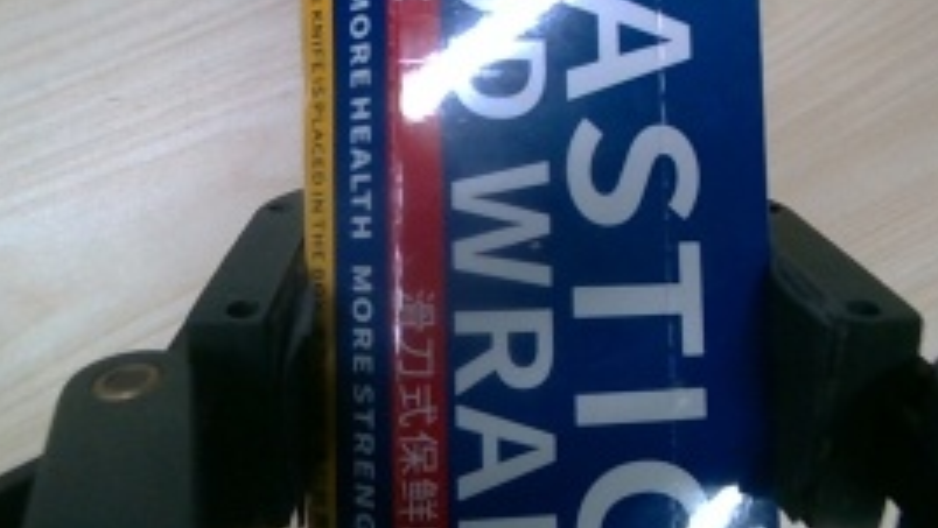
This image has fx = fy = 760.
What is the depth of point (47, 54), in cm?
20.2
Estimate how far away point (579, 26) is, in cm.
8.4
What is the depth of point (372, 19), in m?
0.082
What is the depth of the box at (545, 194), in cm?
8.5
